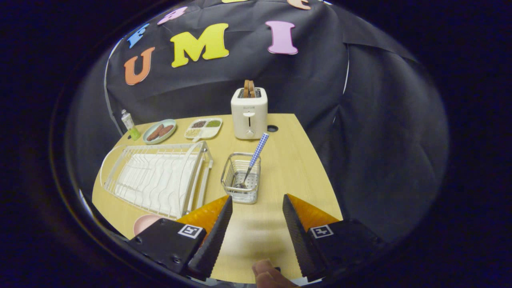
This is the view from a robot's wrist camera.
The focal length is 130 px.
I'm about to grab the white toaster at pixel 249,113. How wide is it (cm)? 11.8 cm
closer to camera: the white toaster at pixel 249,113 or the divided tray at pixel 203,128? the white toaster
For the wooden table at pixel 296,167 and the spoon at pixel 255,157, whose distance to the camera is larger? the wooden table
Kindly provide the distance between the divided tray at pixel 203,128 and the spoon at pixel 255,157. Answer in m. 0.370 m
